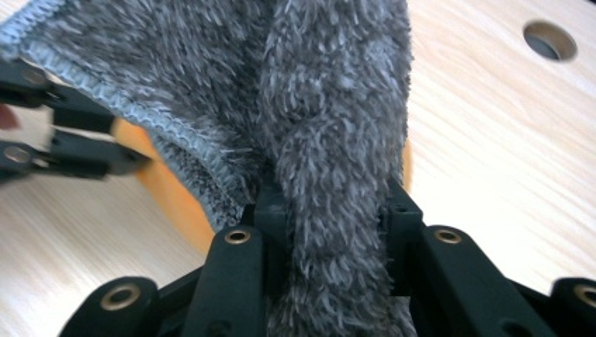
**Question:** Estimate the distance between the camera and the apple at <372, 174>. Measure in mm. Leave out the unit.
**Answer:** can't see any apple

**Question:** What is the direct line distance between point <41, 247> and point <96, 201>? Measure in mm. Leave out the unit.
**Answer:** 35

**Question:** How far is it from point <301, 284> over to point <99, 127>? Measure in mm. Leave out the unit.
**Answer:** 99

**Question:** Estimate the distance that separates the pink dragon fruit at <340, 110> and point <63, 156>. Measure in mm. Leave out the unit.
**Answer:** not visible

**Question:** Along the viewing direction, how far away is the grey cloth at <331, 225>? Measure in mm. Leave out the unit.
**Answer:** 73

